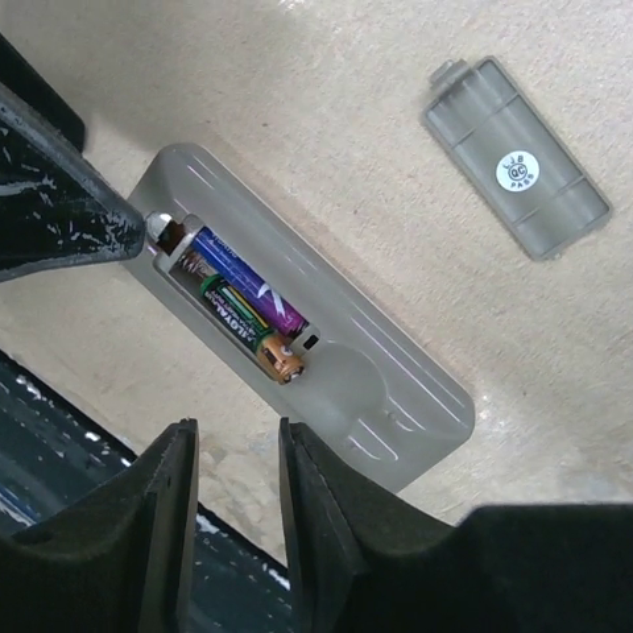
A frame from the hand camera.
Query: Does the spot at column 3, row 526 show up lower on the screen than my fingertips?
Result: yes
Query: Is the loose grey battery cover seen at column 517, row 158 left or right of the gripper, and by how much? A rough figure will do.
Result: 8 centimetres right
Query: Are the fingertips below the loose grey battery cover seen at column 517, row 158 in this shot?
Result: yes
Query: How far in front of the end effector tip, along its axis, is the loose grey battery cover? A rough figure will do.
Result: 6 centimetres
